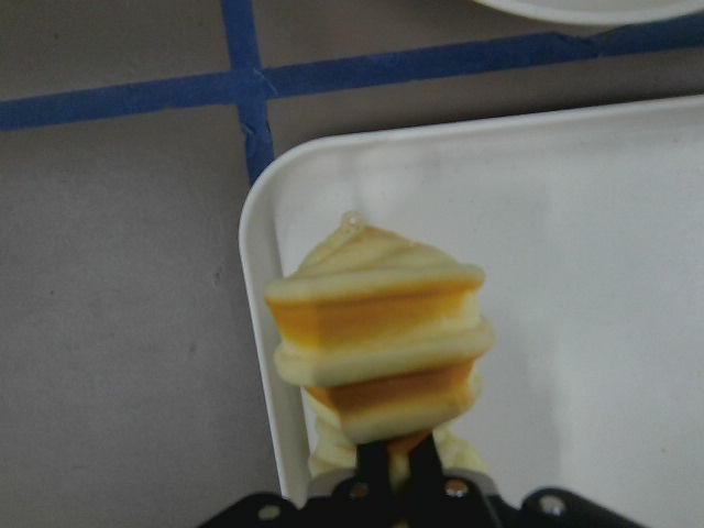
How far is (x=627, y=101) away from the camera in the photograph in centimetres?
17.1

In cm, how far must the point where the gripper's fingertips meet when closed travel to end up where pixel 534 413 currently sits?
7.1

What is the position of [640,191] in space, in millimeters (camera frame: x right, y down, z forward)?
(100, -25, 178)

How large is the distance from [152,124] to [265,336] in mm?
83

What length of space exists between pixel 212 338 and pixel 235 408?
3.1 centimetres

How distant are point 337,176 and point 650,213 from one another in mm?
111

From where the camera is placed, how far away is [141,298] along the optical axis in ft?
0.630

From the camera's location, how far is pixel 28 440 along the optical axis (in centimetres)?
20.8

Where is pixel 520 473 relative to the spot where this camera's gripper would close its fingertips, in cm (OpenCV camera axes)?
(5.6, 2.7, 4.7)

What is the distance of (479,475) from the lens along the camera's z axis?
0.123 meters

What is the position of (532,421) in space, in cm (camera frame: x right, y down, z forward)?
(7.0, 6.2, 20.1)

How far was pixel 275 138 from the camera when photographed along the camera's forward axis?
17.6cm

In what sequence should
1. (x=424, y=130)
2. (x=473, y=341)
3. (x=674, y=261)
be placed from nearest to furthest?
(x=473, y=341) → (x=424, y=130) → (x=674, y=261)

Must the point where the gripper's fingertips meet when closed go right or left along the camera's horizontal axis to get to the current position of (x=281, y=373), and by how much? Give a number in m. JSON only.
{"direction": "left", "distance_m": 0.031}

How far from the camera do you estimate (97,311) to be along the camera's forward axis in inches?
7.62

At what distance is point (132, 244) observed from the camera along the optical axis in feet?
0.612

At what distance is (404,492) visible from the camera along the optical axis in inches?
5.01

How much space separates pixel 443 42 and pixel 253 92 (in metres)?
0.065

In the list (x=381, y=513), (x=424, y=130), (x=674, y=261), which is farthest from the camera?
(x=674, y=261)

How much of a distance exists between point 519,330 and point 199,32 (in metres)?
0.153

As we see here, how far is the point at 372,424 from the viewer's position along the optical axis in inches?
5.08

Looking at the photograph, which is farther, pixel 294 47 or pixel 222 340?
pixel 222 340

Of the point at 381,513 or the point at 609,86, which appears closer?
the point at 381,513

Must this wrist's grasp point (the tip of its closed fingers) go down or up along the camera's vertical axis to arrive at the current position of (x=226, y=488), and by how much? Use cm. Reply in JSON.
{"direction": "down", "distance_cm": 3.6}

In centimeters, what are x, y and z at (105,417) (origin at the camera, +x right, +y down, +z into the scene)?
(-10.0, 6.2, 20.5)

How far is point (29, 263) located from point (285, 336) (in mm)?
118

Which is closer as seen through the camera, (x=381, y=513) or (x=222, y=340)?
(x=381, y=513)
